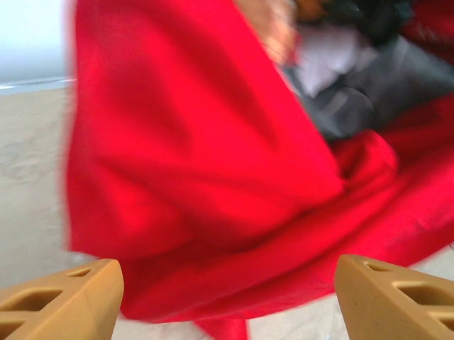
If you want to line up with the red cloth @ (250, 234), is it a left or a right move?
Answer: Right.
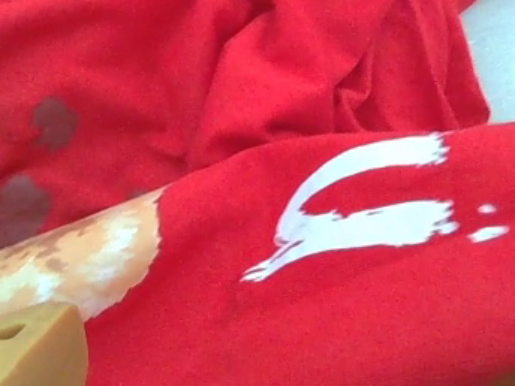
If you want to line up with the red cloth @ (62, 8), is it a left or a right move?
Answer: Left.
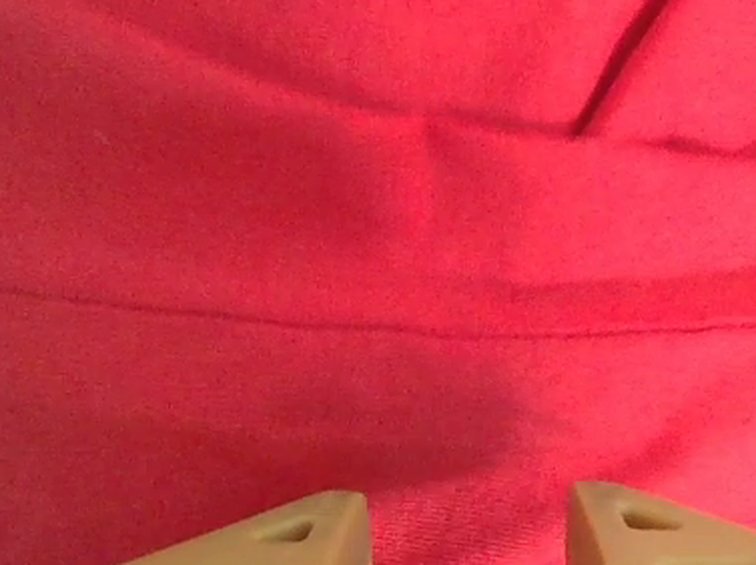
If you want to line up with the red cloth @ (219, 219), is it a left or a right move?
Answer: Left.
